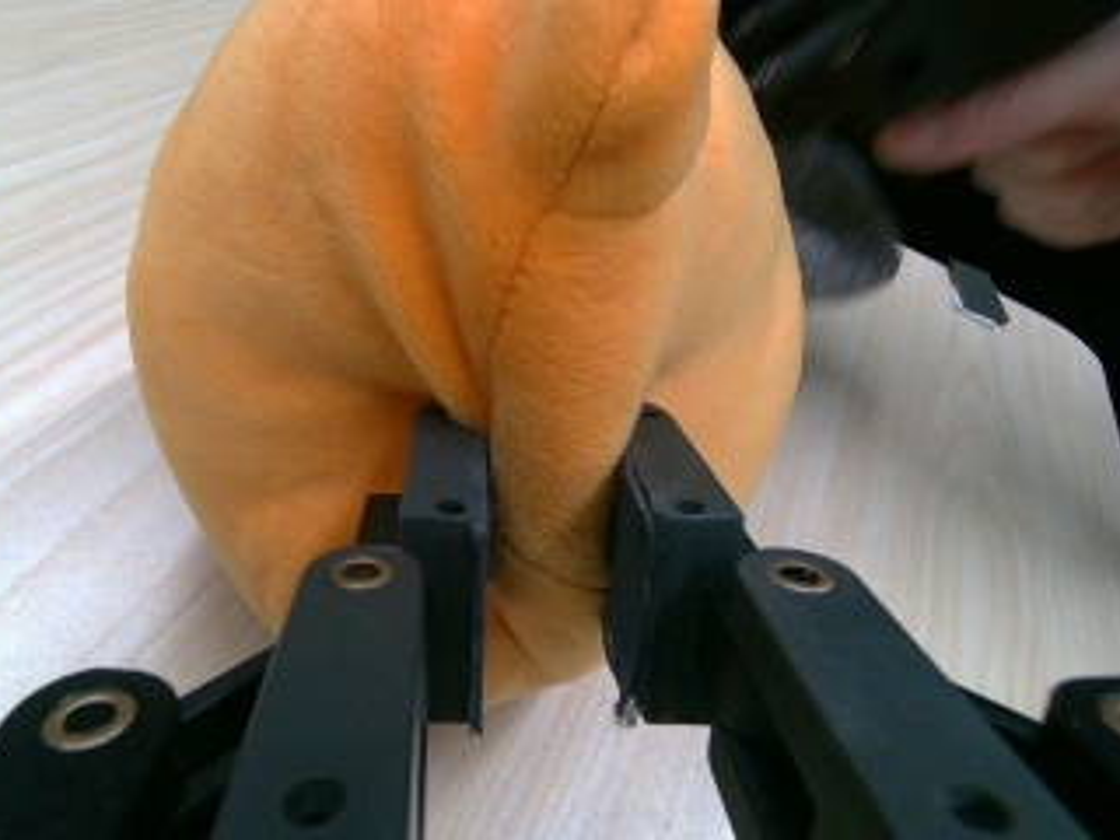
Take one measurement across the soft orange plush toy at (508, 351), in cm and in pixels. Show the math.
Actual size ≈ 9.9 cm
Edge pixels: (134, 351), (799, 351)
Size in the image = 799 - 134 = 665 px
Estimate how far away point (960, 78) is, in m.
0.165
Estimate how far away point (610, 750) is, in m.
0.156
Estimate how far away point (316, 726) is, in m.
0.053
